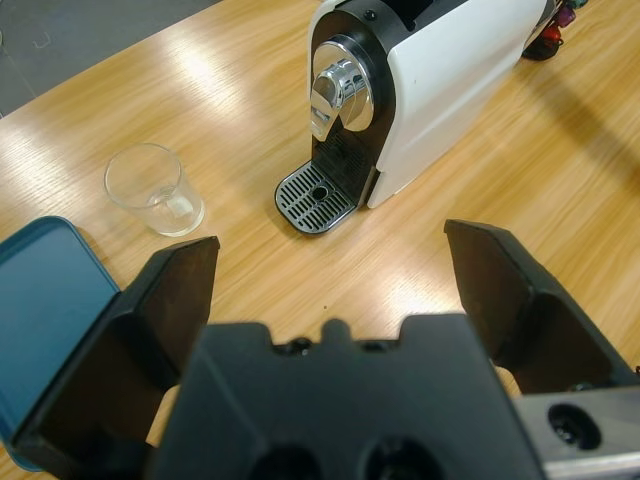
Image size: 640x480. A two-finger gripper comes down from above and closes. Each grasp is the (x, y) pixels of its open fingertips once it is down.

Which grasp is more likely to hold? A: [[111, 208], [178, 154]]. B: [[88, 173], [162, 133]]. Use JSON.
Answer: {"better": "A", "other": "misses"}

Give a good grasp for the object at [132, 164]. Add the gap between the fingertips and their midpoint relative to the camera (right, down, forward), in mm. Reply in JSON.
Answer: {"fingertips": [[117, 215], [190, 163]], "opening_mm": 90, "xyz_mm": [-180, -74, 311]}

